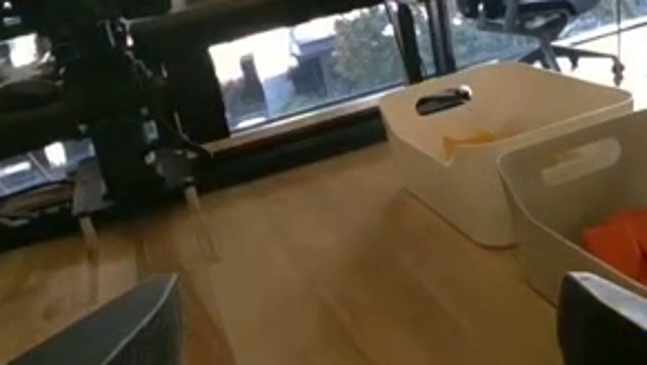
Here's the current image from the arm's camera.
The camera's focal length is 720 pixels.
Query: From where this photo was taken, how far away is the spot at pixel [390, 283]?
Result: It's about 51.1 centimeters away.
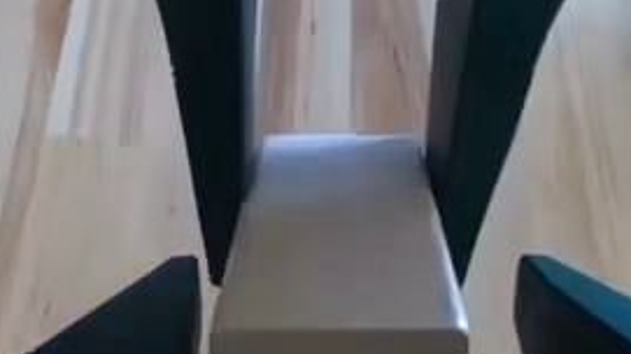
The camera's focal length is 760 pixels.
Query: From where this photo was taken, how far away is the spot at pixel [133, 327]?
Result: It's about 8.1 centimeters away.
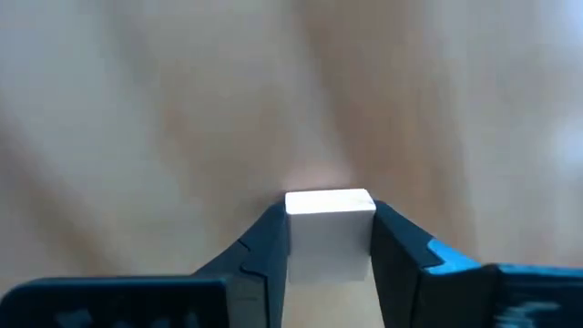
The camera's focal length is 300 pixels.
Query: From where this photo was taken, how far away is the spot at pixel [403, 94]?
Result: It's about 10.1 centimeters away.
